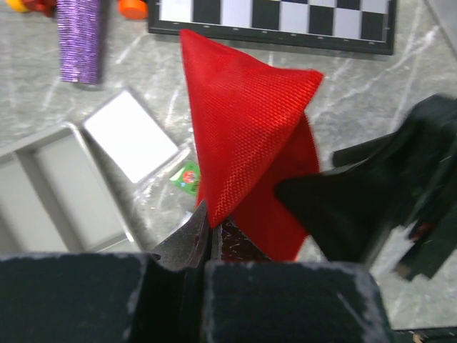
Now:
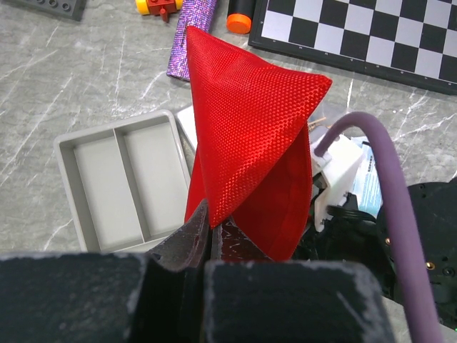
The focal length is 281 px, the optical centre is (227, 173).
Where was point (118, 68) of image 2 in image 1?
[9, 80]
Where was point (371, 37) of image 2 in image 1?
[282, 3]
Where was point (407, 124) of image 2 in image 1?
[334, 91]
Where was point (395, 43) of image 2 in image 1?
[309, 5]
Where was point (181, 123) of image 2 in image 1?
[90, 133]
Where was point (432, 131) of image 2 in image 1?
[361, 95]
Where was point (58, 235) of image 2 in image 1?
out of view
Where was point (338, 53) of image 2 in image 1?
[248, 26]
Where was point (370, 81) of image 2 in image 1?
[290, 50]
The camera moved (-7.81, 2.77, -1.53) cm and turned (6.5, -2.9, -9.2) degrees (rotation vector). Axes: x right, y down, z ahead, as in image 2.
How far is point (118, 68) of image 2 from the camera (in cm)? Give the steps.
Match in image 1: (9, 80)
Lens distortion: small
Corrected for the turn = (9, 80) rotated by (-6.5, 2.9, 9.2) degrees = (52, 87)
Disparity in x = 52 - 118 = -66 px
Pixels from centre = 52 - 227 = -175 px
Depth = (focal length * move right - pixels from centre * move ahead) / disparity = (281 * (-7.81) - (-175) * (-1.53)) / (-66) = (-2194.61 - 267.75) / (-66) = -2462.36 / (-66) = 37.3 cm
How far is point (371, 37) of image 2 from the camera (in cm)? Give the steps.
Match in image 1: (282, 3)
Lens distortion: small
Corrected for the turn = (282, 3) rotated by (-6.5, 2.9, 9.2) degrees = (316, 53)
Disparity in x = 316 - 371 = -55 px
Pixels from centre = 316 - 227 = 89 px
Depth = (focal length * move right - pixels from centre * move ahead) / disparity = (281 * (-7.81) - 89 * (-1.53)) / (-55) = (-2194.61 - (-136.17)) / (-55) = -2058.44 / (-55) = 37.4 cm
